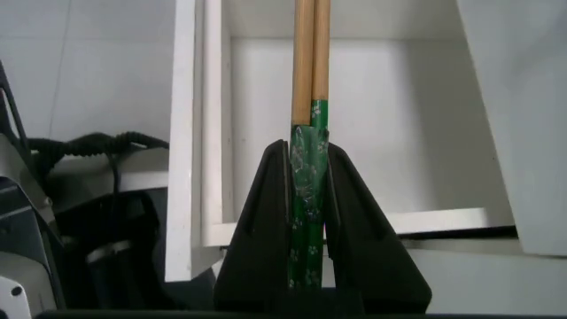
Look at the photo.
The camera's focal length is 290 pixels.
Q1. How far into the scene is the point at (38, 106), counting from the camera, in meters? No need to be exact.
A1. 0.79m

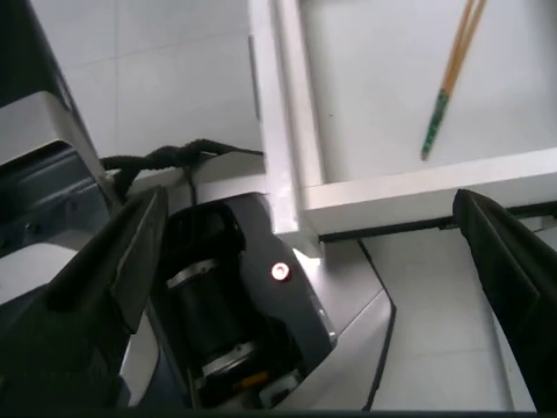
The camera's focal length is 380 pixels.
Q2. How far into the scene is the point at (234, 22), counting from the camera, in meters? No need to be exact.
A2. 0.93m

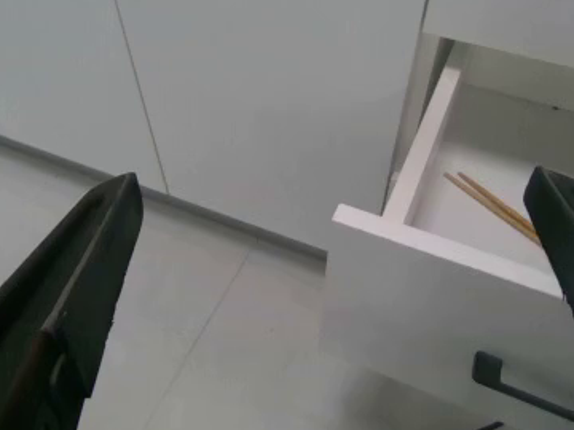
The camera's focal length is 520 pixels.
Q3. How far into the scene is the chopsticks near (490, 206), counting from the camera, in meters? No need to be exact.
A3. 0.57m

